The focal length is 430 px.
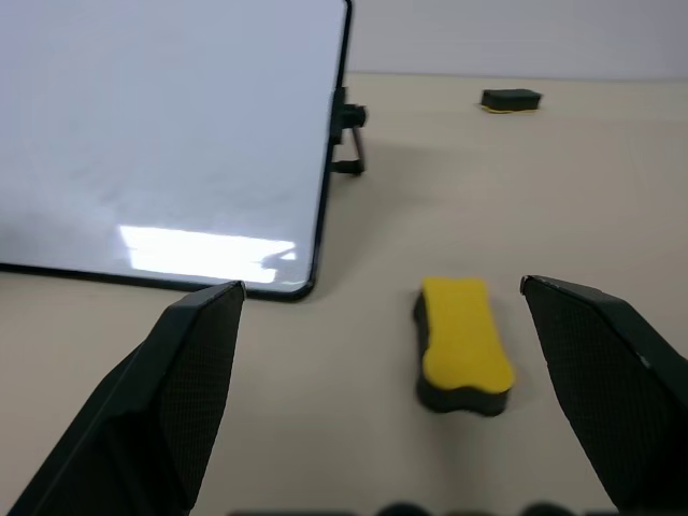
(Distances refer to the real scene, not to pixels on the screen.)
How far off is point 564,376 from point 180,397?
7.3 centimetres

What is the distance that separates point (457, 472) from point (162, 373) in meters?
0.142

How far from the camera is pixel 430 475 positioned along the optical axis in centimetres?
16.4

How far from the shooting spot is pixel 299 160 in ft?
0.797

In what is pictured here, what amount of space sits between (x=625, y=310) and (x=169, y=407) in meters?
0.077

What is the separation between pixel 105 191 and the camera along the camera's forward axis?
253 mm

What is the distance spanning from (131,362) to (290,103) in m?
0.211

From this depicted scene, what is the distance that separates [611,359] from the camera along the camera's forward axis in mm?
70

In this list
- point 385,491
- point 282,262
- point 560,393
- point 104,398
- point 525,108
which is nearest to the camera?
point 104,398

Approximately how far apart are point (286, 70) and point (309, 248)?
0.349 feet

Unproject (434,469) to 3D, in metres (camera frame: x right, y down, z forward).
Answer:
(0.038, 0.083, 0.166)

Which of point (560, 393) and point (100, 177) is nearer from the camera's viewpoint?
point (560, 393)

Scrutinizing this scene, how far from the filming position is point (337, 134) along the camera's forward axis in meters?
0.237

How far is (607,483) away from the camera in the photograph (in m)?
0.073

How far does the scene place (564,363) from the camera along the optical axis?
0.280 feet

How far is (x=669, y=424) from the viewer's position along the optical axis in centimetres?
6.1

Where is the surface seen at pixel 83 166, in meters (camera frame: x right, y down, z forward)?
(-0.155, -0.056, 0.256)

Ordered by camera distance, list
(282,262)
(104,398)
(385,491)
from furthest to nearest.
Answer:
(282,262), (385,491), (104,398)

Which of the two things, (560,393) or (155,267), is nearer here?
(560,393)

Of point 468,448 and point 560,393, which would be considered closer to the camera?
point 560,393

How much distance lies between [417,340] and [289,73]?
0.551 ft

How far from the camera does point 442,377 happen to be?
0.174 m

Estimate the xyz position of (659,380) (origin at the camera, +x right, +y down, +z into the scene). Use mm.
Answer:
(46, 18, 61)
